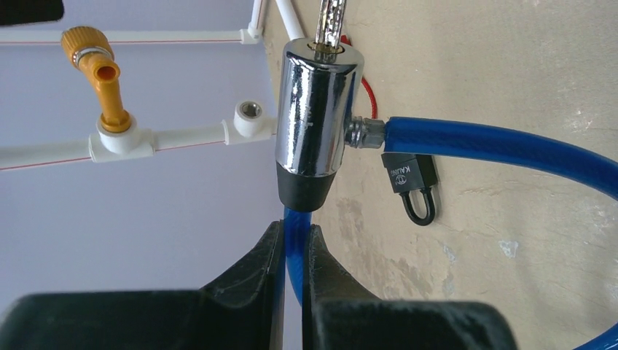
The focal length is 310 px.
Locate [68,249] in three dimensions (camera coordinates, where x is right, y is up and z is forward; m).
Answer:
(-0.469, -0.136, 0.590)

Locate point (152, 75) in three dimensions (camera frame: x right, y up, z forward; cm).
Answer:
(-35.1, 22.2, 67.6)

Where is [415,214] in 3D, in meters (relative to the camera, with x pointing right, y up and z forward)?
(0.113, -0.041, 0.348)

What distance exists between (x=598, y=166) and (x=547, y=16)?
0.566 ft

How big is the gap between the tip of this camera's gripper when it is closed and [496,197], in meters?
0.201

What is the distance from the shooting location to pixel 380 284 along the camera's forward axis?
1.498 ft

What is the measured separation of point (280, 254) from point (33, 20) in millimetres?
150

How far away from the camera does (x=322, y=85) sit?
91 mm

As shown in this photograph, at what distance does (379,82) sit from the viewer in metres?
0.383

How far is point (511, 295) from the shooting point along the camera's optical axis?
0.876 feet

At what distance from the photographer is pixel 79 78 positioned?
0.621 m

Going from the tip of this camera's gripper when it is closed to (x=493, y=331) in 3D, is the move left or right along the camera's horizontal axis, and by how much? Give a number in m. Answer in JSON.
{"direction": "right", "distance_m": 0.026}

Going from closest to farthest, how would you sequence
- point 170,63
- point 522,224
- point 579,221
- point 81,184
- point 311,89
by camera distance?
point 311,89
point 579,221
point 522,224
point 81,184
point 170,63

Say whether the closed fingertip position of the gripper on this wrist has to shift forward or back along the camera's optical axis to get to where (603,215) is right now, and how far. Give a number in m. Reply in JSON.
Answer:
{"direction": "forward", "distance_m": 0.051}

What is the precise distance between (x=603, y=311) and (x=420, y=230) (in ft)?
0.560

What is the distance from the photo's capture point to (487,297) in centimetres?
29.0

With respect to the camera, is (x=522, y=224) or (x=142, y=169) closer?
(x=522, y=224)

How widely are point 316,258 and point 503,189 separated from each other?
0.226 metres

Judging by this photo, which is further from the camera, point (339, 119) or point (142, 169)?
point (142, 169)

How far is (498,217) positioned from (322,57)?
24.5cm

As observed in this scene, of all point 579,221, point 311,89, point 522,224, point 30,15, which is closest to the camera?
point 311,89

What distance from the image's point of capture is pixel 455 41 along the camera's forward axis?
27.7 cm

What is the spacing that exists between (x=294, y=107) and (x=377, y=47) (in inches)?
12.57

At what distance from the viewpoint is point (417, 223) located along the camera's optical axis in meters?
0.343

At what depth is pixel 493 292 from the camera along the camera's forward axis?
11.13 inches

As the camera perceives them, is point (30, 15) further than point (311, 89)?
Yes

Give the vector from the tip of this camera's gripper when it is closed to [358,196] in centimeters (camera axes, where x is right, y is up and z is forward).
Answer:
(7.5, -0.4, 32.2)
